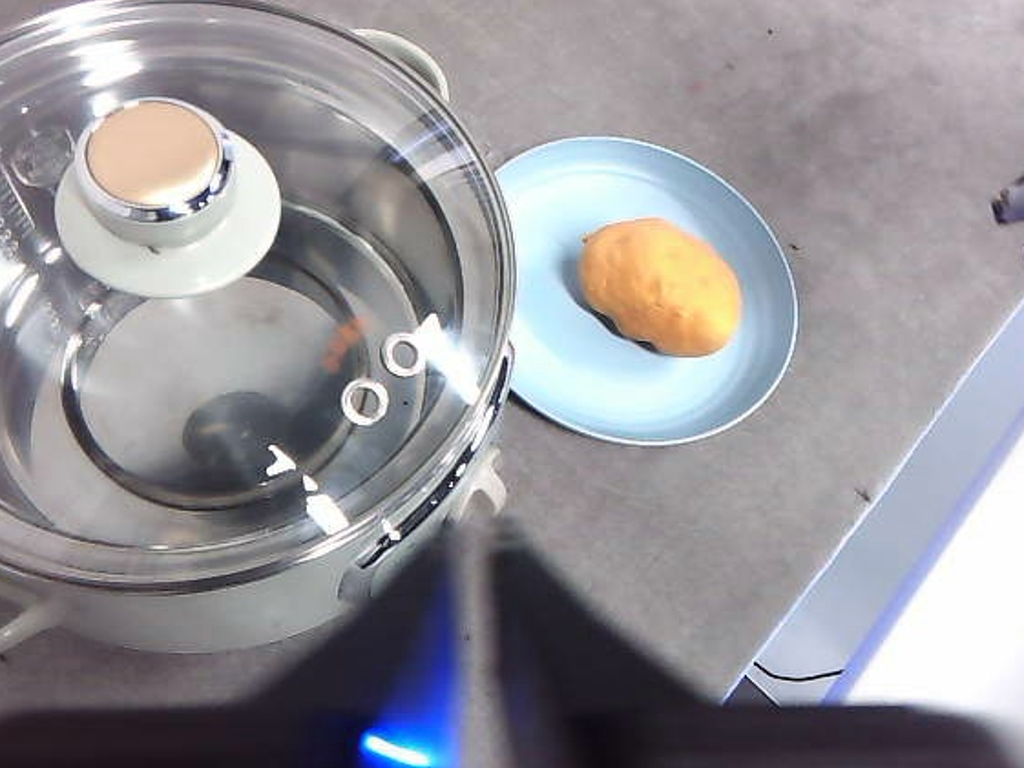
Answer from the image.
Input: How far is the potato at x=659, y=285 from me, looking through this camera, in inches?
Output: About 17.3 inches.
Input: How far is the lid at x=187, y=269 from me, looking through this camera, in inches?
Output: About 10.6 inches.
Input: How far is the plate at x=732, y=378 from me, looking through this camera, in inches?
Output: About 18.6 inches.
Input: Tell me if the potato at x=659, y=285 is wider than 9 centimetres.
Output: Nope.
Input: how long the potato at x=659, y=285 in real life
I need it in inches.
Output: About 3.7 inches.
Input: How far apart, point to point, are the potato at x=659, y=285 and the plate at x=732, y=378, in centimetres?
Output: About 7.7 centimetres.
